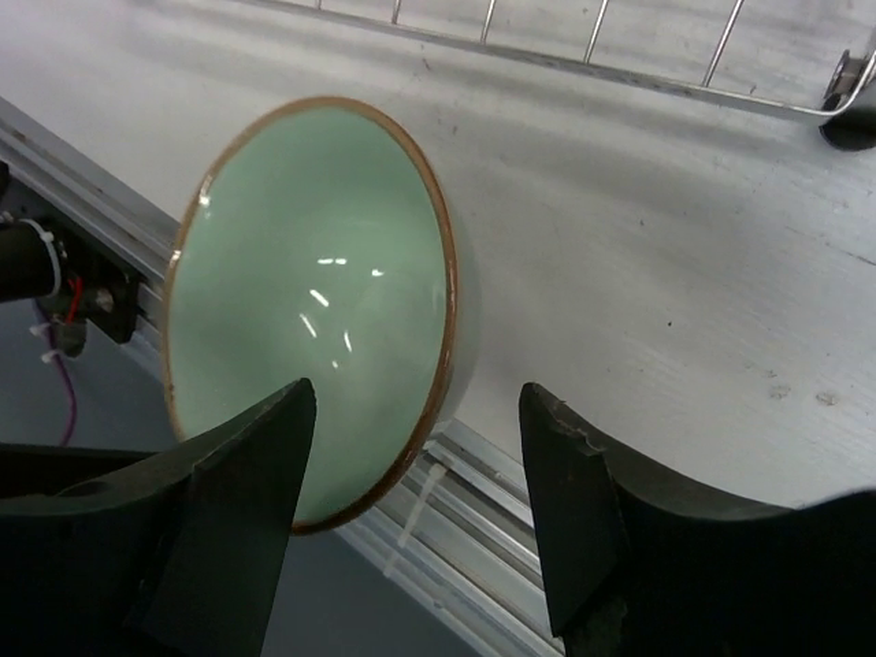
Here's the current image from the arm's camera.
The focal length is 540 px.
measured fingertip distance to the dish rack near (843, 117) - 169 millimetres
